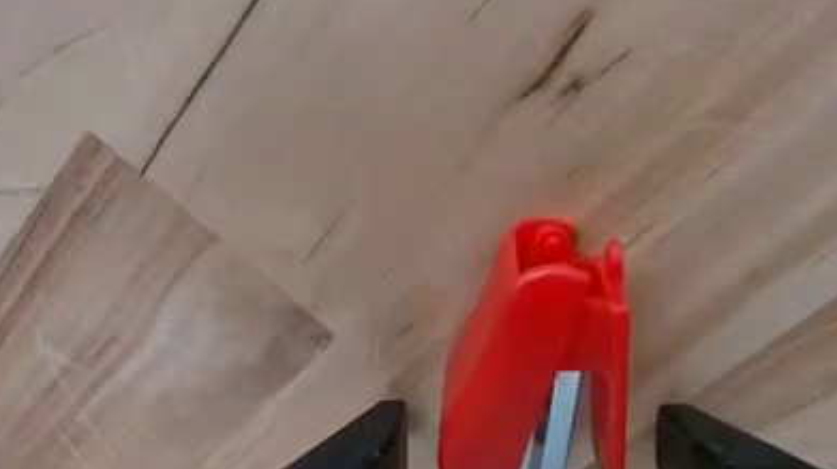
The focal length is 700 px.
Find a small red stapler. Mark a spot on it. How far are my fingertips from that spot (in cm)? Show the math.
Where the fingertips would meet: pixel (533, 438), depth: about 11.0 cm
Small red stapler: pixel (534, 373), depth: about 8.6 cm
Forward = object depth - fingertip depth = 8.6 - 11.0 = -2.4 cm
Right of the fingertips: about -0.2 cm
Down from the fingertips: about -1.2 cm
Distance = sqrt(forward^2 + right^2 + down^2) = sqrt((-2.4)^2 + (-0.2)^2 + (-1.2)^2) = 2.7 cm
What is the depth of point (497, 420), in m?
0.089
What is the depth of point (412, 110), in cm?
8.7
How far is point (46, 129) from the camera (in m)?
0.090
